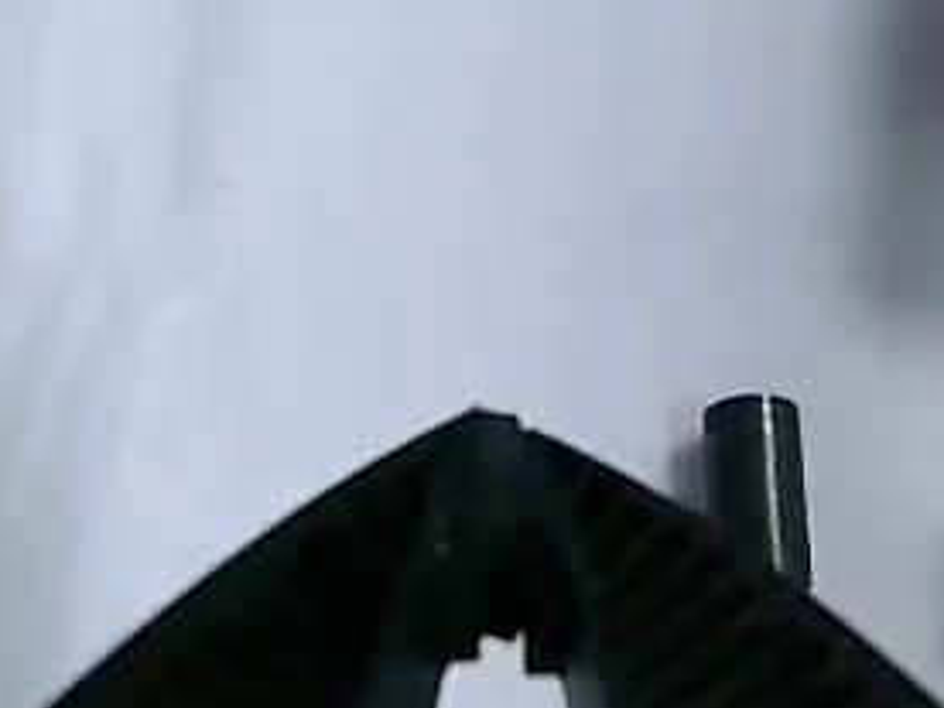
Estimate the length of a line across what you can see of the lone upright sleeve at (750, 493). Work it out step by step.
True size ≈ 1.8 cm
Edges: (705, 497), (804, 490)
Apparent size = √((804 − 705)² + (497 − 490)²) = 99 px
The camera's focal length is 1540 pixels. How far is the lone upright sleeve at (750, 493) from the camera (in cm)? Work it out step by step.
Distance = focal length × true size / apparent size = 1540 × 1.8 / 99 = 28.0 cm
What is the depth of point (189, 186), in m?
0.327
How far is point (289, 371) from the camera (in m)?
0.307
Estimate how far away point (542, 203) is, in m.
0.324
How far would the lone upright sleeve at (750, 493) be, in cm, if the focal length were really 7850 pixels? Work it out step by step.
Distance = focal length × true size / apparent size = 7850 × 1.8 / 99 = 142.7 cm
